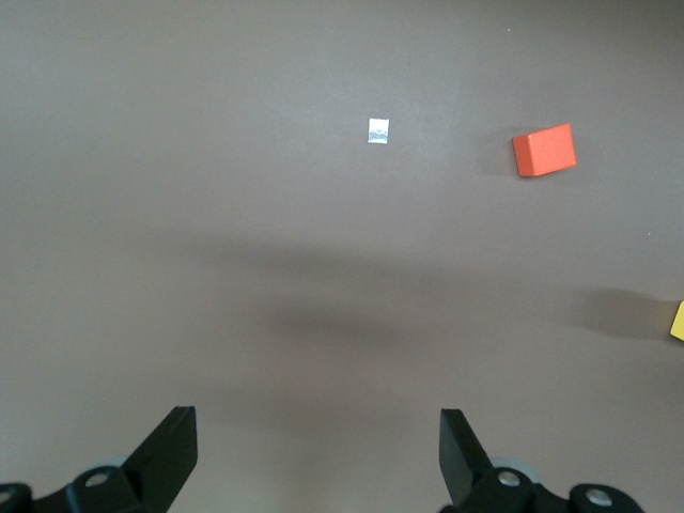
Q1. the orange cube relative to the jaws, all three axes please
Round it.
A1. right 9 inches, up 6 inches and forward 13 inches

